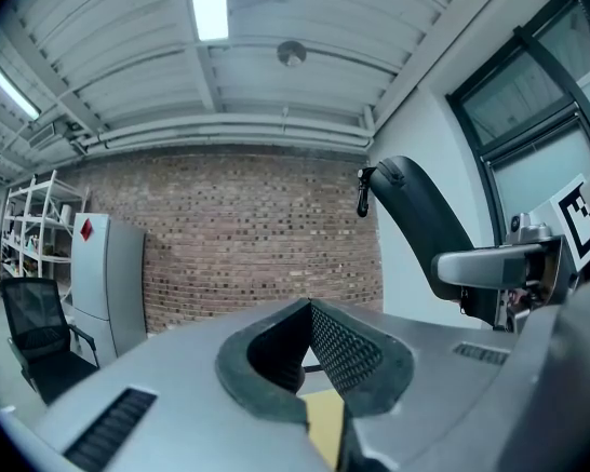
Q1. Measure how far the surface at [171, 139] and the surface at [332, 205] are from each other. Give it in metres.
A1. They're about 1.965 metres apart.

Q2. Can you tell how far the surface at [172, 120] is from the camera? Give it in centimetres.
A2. Roughly 117.8 centimetres.

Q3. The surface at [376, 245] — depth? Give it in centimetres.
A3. About 176.1 centimetres.

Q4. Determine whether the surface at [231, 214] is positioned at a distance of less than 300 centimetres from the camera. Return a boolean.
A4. True

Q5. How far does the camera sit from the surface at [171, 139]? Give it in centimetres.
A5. The surface at [171, 139] sits about 141.0 centimetres away.

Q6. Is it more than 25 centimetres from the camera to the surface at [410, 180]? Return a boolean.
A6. False

